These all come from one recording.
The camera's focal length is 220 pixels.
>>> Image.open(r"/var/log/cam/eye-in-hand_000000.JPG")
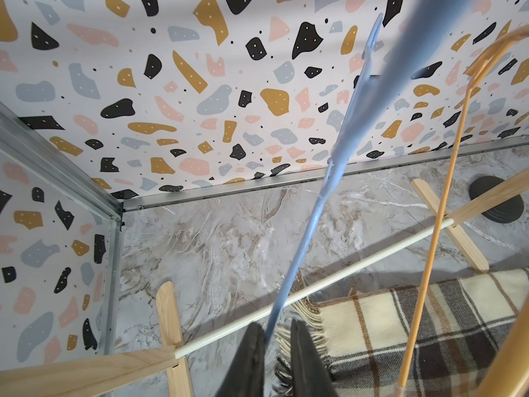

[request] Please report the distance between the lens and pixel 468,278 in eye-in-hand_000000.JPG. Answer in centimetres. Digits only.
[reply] 39.7
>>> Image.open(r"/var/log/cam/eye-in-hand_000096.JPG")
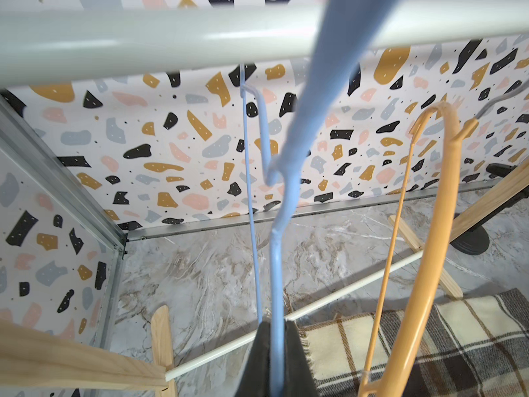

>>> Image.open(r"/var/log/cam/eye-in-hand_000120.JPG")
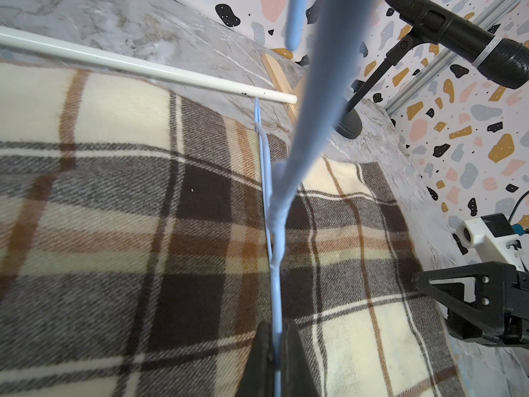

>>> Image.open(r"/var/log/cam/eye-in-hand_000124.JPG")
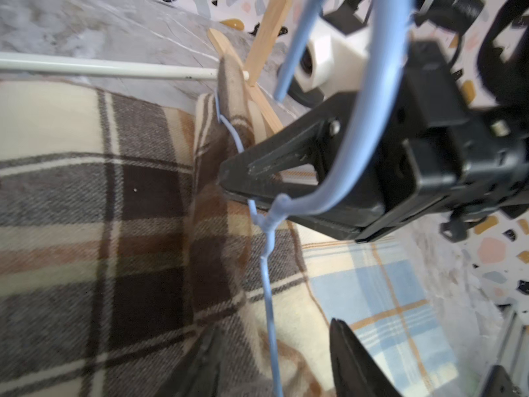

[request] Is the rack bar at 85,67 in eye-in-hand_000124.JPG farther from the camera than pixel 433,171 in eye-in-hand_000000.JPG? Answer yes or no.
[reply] No.
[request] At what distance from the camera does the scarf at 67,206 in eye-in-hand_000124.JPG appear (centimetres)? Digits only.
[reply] 15.6
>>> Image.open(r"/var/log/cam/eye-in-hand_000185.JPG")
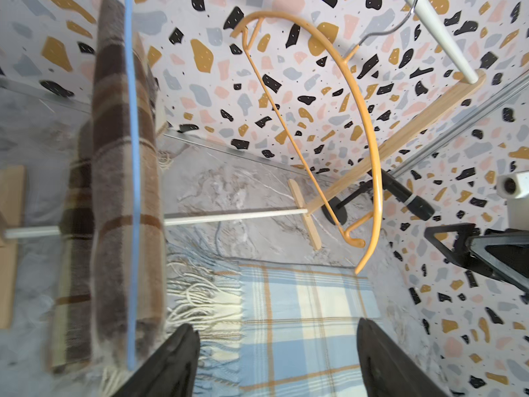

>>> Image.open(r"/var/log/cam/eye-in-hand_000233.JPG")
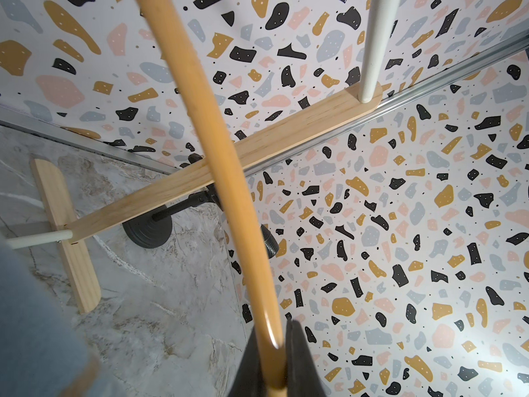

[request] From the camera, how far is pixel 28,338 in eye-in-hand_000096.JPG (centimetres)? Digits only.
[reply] 16.2
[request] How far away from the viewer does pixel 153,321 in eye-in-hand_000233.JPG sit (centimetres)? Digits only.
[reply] 42.5
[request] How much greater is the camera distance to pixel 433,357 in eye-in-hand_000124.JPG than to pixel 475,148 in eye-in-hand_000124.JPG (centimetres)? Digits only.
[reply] 18.8
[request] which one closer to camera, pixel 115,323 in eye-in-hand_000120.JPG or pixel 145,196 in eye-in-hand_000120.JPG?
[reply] pixel 115,323 in eye-in-hand_000120.JPG
